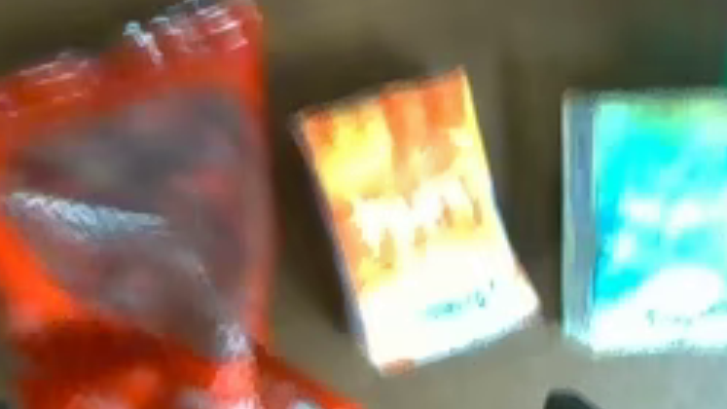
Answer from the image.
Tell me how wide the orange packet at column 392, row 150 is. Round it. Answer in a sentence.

The estimated width of the orange packet at column 392, row 150 is 5 cm.

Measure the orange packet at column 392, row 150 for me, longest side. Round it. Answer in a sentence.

Measured along its longest side, the orange packet at column 392, row 150 is about 7 cm.

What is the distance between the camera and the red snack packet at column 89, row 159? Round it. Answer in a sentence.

The camera depth at the red snack packet at column 89, row 159 is 25 cm.

